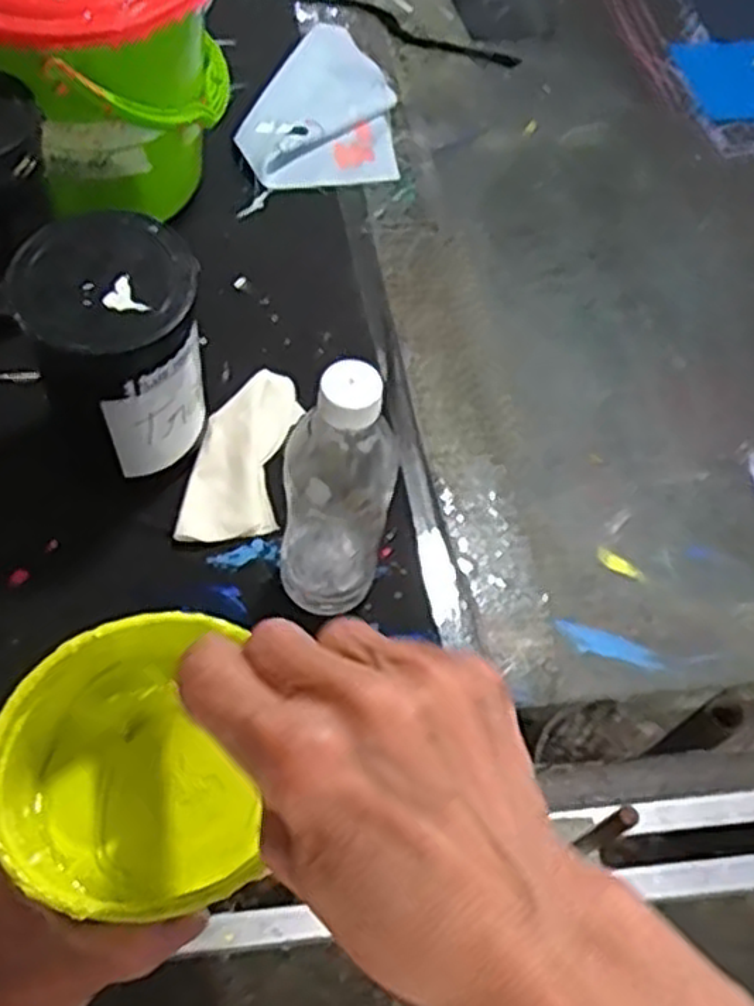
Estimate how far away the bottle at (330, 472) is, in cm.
50.5
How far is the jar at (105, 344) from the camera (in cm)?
58.0
